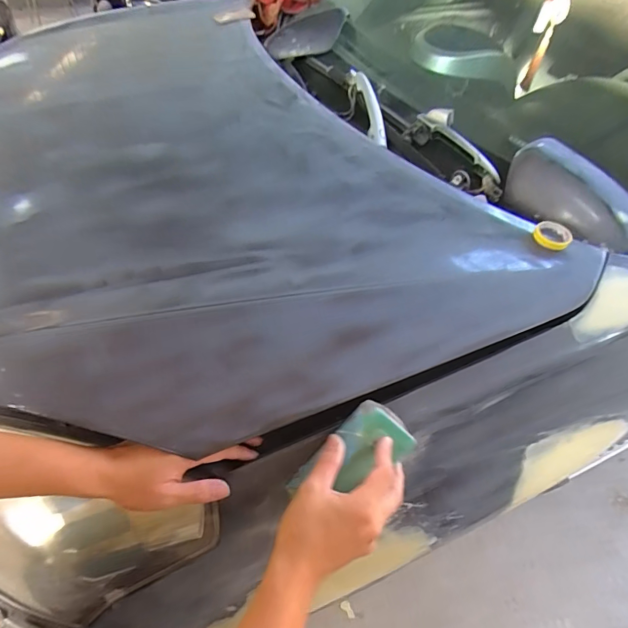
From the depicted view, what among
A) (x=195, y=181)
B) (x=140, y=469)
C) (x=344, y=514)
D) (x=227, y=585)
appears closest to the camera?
(x=344, y=514)

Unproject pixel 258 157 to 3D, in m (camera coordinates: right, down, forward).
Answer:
(-0.095, -0.266, 0.669)

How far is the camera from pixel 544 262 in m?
0.53

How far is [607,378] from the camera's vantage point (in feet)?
1.83

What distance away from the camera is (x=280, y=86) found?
794 mm

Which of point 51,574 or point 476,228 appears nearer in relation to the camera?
point 51,574

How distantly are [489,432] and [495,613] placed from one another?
3.223ft

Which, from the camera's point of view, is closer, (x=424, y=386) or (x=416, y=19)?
(x=424, y=386)

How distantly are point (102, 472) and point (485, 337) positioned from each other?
1.445ft

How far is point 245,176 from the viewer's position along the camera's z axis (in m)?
0.63

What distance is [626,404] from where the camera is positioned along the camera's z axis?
622 millimetres

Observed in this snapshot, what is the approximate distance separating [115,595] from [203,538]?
0.14 metres

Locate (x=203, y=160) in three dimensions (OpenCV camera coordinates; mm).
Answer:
(-183, -254, 650)

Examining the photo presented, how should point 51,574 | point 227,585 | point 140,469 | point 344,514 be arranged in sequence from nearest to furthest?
point 344,514, point 140,469, point 51,574, point 227,585

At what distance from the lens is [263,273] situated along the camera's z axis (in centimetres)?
50.2

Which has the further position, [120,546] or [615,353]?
[615,353]

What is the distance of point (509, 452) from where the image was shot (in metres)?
0.56

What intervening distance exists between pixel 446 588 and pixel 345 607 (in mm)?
303

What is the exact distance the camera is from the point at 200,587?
500mm

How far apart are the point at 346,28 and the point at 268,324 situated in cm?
94.6

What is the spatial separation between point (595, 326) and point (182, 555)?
57.5 centimetres

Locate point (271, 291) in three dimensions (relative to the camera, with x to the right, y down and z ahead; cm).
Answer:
(-5.2, -2.8, 47.9)

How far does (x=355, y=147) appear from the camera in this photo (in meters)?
0.68
